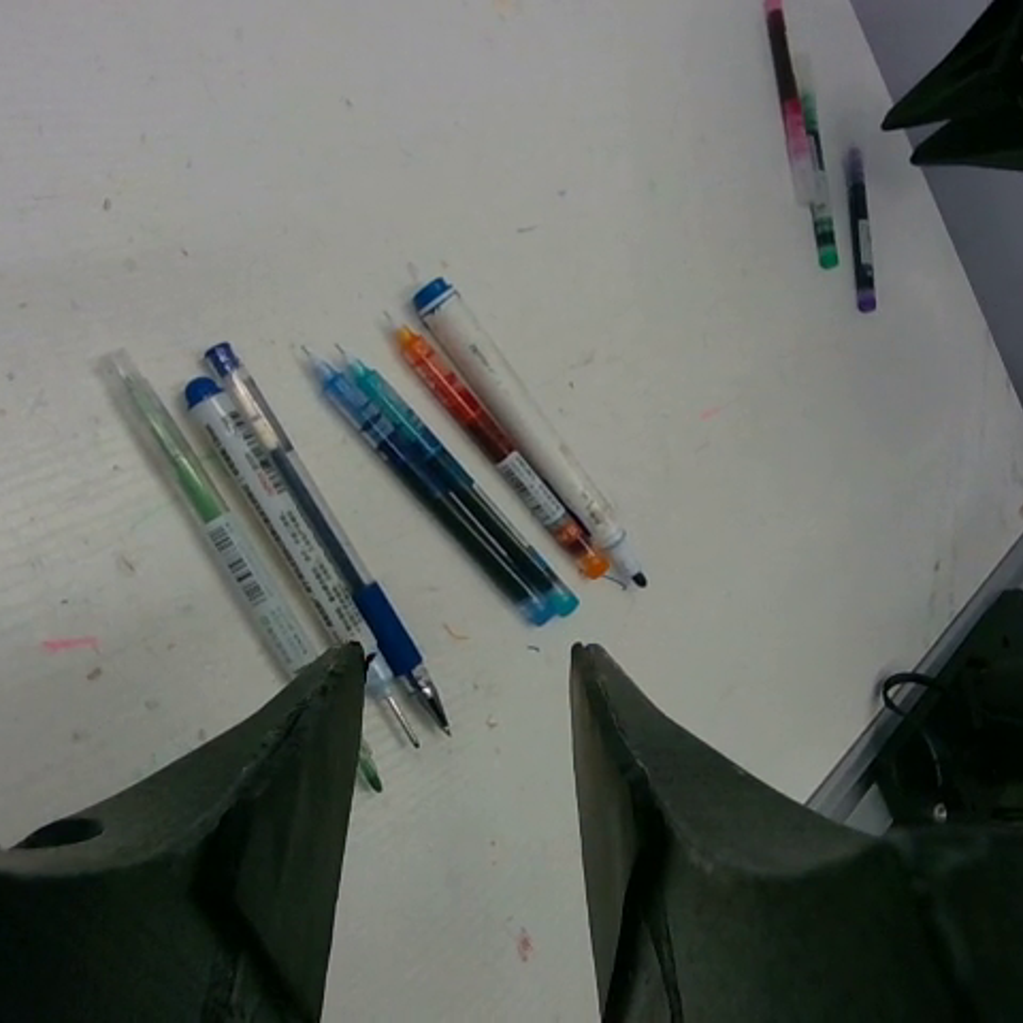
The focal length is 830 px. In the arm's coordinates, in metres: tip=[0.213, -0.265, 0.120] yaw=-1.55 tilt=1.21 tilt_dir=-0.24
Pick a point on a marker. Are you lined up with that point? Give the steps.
Marker: pixel (442, 310)
Spot straight below the gripper: (272, 696)
Error right in the image ≈ 0.044 m
Error up in the image ≈ 0.132 m
Image right, in the arm's axes = (cos(yaw), sin(yaw)) = (cos(-1.55), sin(-1.55)) = (0.021, -1.000)
Image up, in the arm's axes = (-sin(yaw), cos(yaw)) = (1.000, 0.021)
Move = error right × image right + error up × image up = 0.044 × (0.021, -1.000) + 0.132 × (1.000, 0.021) = (0.133, -0.041) m
New position = tip + move = (0.213, -0.265) + (0.133, -0.041) = (0.346, -0.306) m
Distance to move = √(0.133² + (-0.041)²) = 0.139 m
Lined up (within 0.02 m)? 0.139 ≥ 0.02, so no
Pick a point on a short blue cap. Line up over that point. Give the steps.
Short blue cap: pixel (220, 356)
Spot straight below the gripper: (272, 696)
Error right in the image ≈ -0.026 m
Error up in the image ≈ 0.096 m
Image right, in the arm's axes = (cos(yaw), sin(yaw)) = (cos(-1.55), sin(-1.55)) = (0.021, -1.000)
Image up, in the arm's axes = (-sin(yaw), cos(yaw)) = (1.000, 0.021)
Move = error right × image right + error up × image up = -0.026 × (0.021, -1.000) + 0.096 × (1.000, 0.021) = (0.095, 0.028) m
New position = tip + move = (0.213, -0.265) + (0.095, 0.028) = (0.308, -0.237) m
Distance to move = √(0.095² + 0.028²) = 0.099 m
Lined up before the move (within 0.02 m)? 0.099 ≥ 0.02, so no
